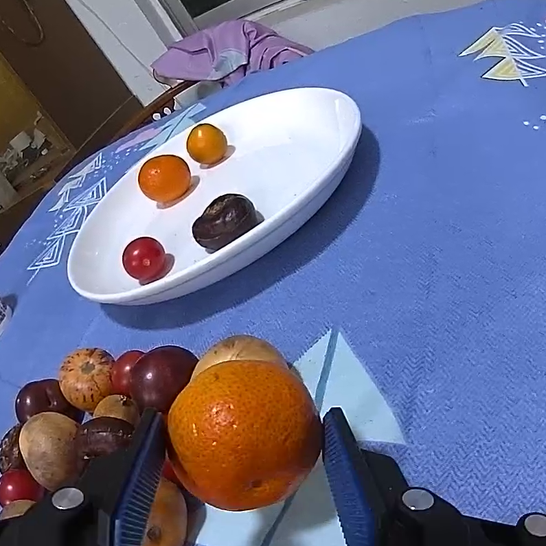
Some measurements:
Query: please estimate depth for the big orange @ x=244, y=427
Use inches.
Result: 4.1 inches.
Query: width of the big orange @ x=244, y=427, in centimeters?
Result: 4.2 centimeters.
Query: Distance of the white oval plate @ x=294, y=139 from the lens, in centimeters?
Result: 33.6 centimeters.
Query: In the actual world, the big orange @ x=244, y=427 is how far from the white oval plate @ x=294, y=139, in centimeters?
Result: 29.3 centimeters.
